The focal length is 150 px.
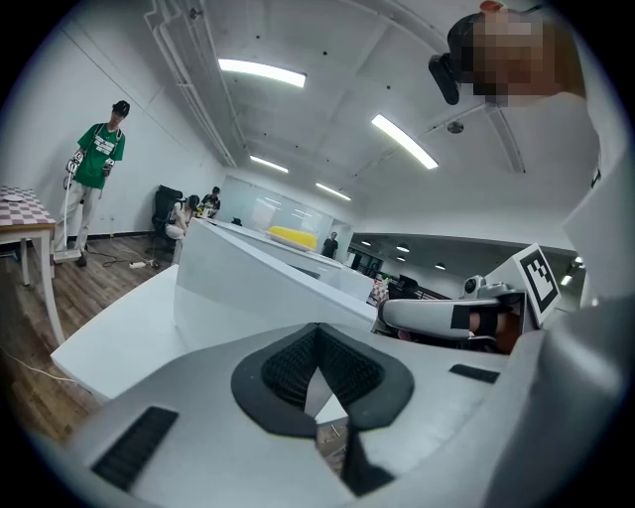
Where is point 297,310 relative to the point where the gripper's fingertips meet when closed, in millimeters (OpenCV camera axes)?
(-24, -4, 15)

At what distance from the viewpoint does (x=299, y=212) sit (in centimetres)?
530.3

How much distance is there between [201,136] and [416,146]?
4737 millimetres

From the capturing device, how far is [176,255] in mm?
1702

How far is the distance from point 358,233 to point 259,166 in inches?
175.31

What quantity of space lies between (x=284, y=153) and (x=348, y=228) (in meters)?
3.569

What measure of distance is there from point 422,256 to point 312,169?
554.1 cm

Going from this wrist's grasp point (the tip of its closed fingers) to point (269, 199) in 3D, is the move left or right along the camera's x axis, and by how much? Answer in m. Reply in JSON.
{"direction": "left", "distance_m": 1.643}

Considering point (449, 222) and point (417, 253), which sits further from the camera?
point (417, 253)

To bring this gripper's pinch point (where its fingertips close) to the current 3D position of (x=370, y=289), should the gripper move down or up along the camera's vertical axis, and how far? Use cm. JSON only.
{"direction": "down", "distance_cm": 4.1}

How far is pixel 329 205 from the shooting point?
5.423m

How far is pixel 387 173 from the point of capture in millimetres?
3863

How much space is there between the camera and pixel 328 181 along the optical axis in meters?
5.256

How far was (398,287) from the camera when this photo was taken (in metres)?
1.849

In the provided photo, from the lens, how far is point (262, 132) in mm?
3782

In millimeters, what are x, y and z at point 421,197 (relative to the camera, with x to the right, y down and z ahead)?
(2723, -1434, 3276)

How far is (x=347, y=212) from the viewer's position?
554.2 cm

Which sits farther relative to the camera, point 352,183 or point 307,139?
point 352,183

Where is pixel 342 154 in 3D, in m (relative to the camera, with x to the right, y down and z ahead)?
(0.794, -2.870, 3.845)

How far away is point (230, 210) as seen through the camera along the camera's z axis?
15.772 feet

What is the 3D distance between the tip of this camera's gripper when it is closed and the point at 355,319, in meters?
0.025

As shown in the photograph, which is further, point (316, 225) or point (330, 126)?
point (316, 225)

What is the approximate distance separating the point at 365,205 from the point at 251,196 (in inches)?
169.41

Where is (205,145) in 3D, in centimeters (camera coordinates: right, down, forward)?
(-301.8, -299.5, 306.7)

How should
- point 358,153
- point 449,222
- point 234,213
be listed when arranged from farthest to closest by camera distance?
point 234,213
point 358,153
point 449,222

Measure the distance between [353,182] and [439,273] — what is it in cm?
529.7

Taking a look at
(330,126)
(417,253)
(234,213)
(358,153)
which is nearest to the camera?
(330,126)
